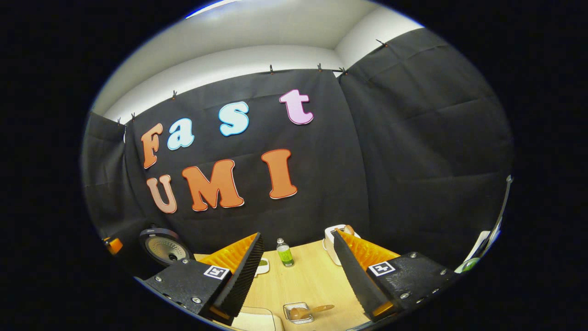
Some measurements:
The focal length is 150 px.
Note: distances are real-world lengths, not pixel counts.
What's the length of the vector from pixel (296, 109) to pixel (292, 193)?
Answer: 59.8 cm
depth of the green bottle
Answer: 58.2 cm
